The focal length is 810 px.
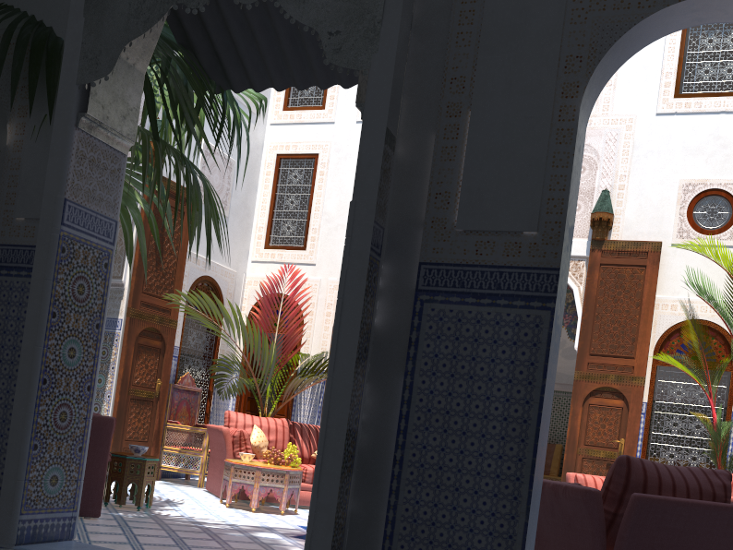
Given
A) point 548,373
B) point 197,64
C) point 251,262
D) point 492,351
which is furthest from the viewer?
point 251,262

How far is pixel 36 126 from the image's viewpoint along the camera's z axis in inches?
132

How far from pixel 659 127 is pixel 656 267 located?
1.21m

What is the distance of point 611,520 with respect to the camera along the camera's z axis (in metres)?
2.84

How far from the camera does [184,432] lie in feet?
22.6

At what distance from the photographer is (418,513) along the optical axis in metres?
2.43

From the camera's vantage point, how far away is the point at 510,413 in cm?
239

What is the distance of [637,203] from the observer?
7.03 m

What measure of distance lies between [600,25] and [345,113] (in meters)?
5.86

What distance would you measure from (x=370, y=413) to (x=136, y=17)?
5.07 ft

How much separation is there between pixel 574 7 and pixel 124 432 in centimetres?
511

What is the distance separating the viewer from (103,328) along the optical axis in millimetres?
3042

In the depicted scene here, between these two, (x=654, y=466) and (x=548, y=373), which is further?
(x=654, y=466)

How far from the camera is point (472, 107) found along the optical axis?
8.75 ft

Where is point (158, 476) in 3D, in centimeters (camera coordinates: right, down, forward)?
(-182, 174, 687)

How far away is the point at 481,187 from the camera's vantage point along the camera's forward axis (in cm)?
259

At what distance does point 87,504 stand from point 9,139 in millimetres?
1815

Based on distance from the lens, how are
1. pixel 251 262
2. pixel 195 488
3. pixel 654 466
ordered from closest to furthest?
pixel 654 466 < pixel 195 488 < pixel 251 262

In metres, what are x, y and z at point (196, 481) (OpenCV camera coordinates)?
(-1.57, 1.88, 7.25)

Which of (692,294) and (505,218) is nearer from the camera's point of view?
(505,218)

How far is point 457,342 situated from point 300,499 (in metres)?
3.95

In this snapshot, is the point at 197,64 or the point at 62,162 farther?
the point at 197,64

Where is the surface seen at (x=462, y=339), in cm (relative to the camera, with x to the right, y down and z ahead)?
(30, 20, 251)
